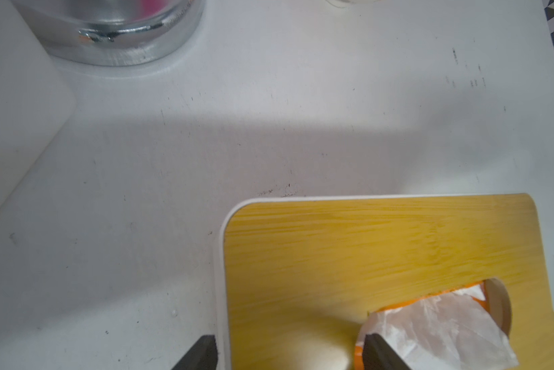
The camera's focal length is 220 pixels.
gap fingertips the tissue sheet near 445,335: 0.08 meters
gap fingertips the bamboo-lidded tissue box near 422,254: 0.08 meters
